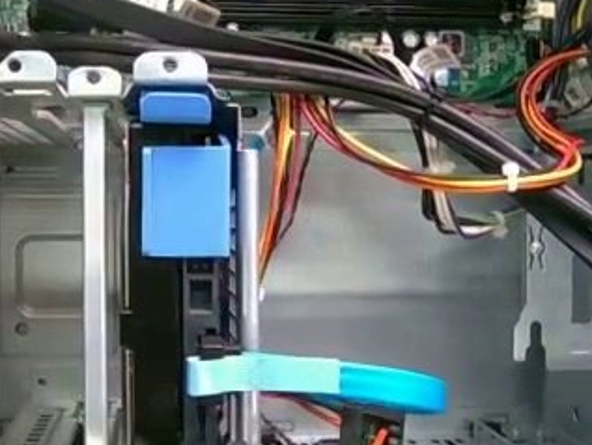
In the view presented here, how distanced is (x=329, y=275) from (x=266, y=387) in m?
0.174

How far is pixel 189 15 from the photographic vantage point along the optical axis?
249mm

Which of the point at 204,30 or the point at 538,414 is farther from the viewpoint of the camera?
the point at 538,414

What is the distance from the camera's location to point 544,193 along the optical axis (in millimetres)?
252

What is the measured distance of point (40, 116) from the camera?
0.694ft

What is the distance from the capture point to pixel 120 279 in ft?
0.591

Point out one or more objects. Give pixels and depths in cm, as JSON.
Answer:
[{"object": "disk", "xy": [183, 202], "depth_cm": 17.2}]

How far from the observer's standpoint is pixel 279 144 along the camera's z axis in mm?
256

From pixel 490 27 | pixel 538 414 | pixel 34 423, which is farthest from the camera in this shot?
pixel 538 414

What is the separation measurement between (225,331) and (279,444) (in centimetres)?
15.4

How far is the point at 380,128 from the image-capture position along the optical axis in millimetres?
342

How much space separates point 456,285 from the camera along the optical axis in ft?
1.157

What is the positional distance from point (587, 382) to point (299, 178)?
14.4 centimetres

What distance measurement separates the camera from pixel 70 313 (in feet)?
1.034

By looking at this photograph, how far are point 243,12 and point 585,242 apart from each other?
15.9cm

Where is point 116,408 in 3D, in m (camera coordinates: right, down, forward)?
(-0.045, 0.047, 0.181)

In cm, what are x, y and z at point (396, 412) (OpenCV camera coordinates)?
(2.4, 4.7, 18.6)

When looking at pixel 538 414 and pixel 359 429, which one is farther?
pixel 538 414
